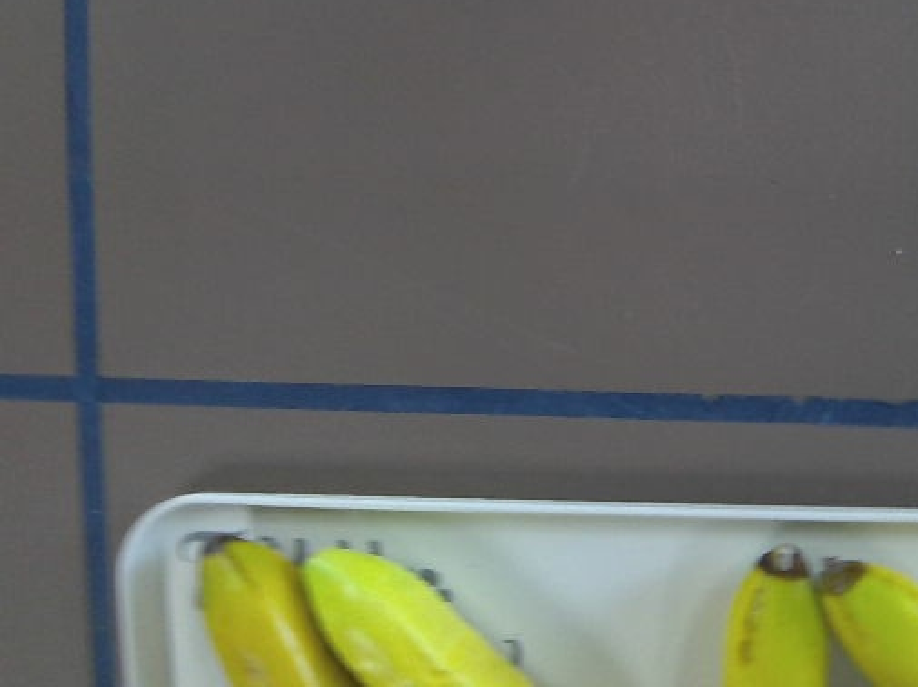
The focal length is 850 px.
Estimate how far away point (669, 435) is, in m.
0.312
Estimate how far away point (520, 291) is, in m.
0.316
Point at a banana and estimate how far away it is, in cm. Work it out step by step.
Position in the image: (777, 633)
Edges: (729, 616), (820, 616)
Size in the image = 820 - 729 = 91 px
True size ~ 3.0 cm
Distance from the camera = focal length * true size / size in the image = 850 * 3.0 / 91 = 28.0 cm
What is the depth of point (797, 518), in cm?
30.2
